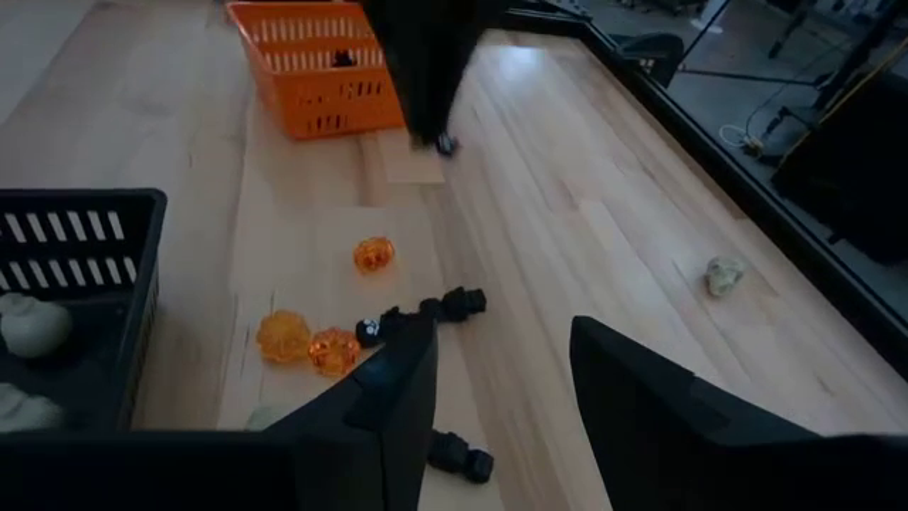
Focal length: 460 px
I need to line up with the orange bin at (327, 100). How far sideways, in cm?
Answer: Left 10.1 cm
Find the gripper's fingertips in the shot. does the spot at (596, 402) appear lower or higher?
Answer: Lower
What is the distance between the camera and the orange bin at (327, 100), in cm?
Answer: 31.5 cm
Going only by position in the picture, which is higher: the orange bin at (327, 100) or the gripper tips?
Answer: The orange bin at (327, 100)
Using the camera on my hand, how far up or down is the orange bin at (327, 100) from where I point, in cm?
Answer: Up 4.6 cm
